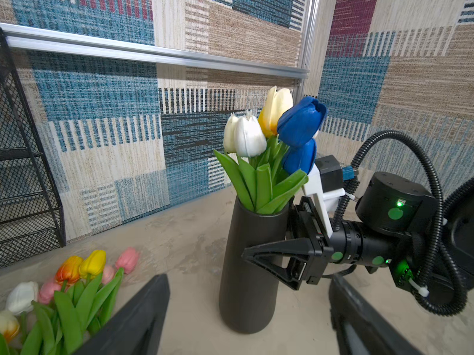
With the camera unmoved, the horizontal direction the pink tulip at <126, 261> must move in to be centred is right.
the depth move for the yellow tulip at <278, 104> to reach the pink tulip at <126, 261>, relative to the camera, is farther
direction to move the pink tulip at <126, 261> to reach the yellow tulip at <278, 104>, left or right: right
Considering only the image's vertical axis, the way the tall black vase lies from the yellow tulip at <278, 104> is down.
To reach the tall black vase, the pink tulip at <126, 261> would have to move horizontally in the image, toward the right.
